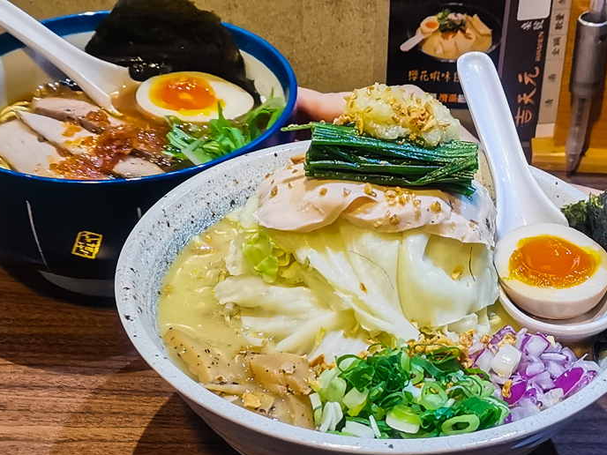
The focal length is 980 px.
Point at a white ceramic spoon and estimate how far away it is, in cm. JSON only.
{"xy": [523, 195], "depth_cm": 42.5}
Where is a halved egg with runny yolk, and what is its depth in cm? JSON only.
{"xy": [192, 97], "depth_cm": 54.1}
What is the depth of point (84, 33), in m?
0.54
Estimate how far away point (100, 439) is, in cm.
39.3
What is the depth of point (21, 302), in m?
0.46
